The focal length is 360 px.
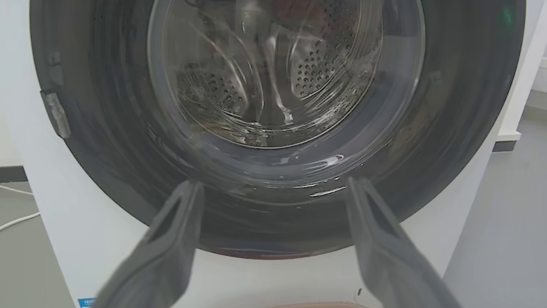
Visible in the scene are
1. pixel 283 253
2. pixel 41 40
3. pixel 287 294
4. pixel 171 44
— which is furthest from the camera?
pixel 287 294

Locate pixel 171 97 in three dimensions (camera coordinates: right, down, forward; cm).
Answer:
(-11.8, -6.5, 42.8)

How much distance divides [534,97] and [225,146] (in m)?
1.748

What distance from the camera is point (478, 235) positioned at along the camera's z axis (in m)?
0.886

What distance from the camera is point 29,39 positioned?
1.176ft

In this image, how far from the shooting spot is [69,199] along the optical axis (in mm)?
451

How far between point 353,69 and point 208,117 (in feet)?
0.645

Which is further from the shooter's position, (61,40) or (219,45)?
(219,45)

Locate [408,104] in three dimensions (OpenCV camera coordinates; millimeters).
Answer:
(164, -61, 435)

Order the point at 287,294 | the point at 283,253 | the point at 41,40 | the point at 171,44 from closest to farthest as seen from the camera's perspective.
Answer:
the point at 41,40 < the point at 171,44 < the point at 283,253 < the point at 287,294

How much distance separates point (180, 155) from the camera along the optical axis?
0.440 metres

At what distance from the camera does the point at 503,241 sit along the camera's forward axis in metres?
0.865

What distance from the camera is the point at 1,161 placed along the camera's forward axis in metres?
1.044

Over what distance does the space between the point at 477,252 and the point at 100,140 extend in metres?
0.844

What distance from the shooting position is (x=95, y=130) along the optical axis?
1.254ft

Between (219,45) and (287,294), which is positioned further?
(287,294)

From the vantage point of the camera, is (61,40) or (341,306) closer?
(61,40)

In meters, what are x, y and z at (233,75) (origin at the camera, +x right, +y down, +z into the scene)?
(-0.049, -0.097, 0.453)

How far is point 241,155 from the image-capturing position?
49.5 centimetres

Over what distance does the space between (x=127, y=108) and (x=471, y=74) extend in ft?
1.246

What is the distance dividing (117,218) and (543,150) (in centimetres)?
146.2

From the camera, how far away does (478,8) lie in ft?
1.182

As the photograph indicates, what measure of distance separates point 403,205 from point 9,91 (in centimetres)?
46.7
